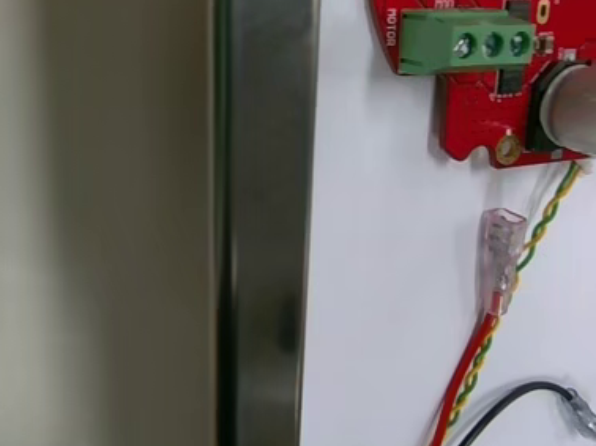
If the green connector were shoved to the left across the picture, would it head toward the middle or the edge?
The middle
Suppose the right side of the image were blacked out. Would the green connector be hidden?
Yes
